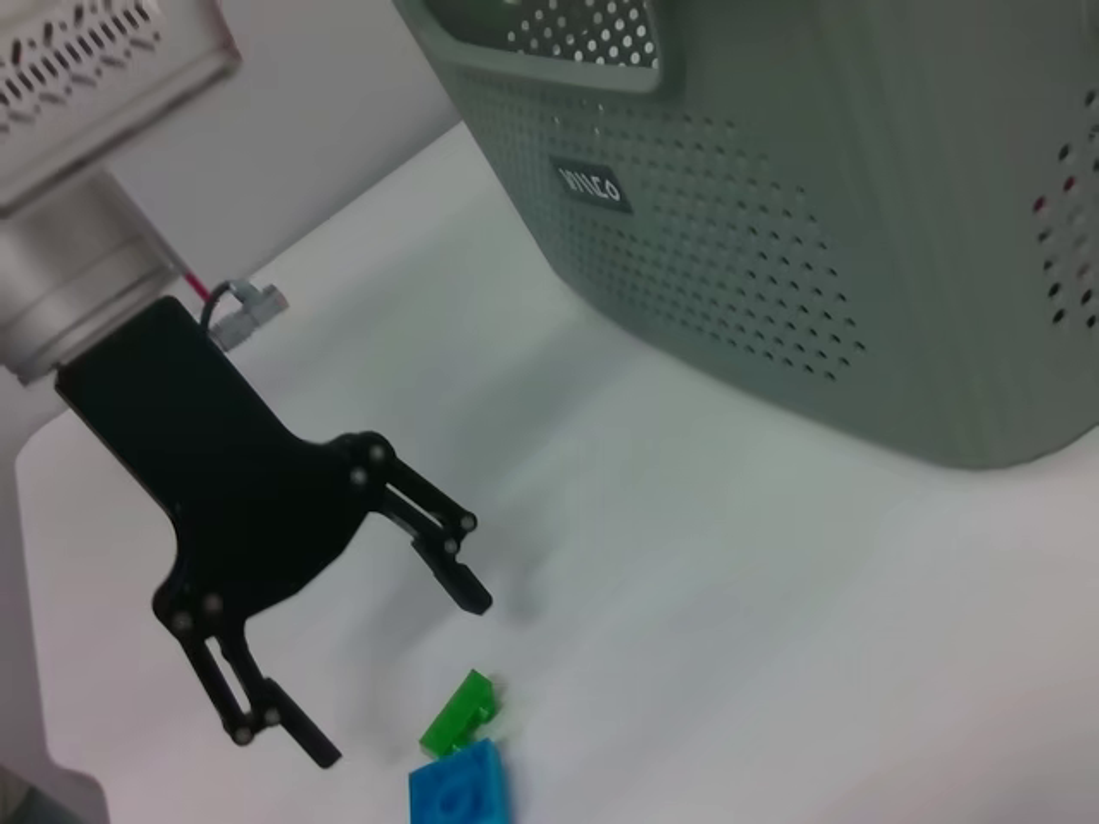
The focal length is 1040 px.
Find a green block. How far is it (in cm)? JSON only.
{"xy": [459, 711], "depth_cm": 37.2}
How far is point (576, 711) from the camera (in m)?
0.367
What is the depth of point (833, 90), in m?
0.269
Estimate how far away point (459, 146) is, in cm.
82.8
